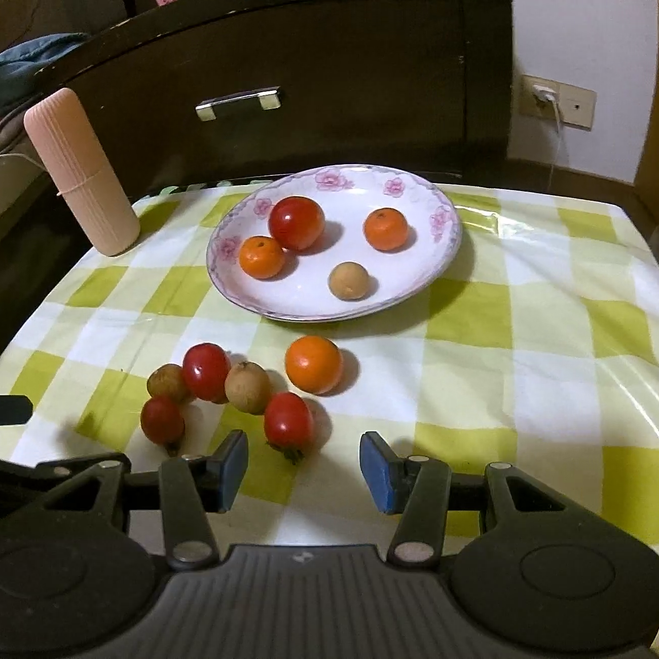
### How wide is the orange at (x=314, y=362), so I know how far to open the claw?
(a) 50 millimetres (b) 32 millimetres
(b) 32 millimetres

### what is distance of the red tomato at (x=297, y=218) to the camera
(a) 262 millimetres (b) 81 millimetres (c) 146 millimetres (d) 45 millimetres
(a) 262 millimetres

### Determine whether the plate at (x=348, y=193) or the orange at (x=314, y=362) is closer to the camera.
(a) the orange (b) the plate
(a) the orange

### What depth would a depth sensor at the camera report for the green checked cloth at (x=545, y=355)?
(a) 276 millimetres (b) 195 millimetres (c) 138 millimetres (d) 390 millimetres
(b) 195 millimetres

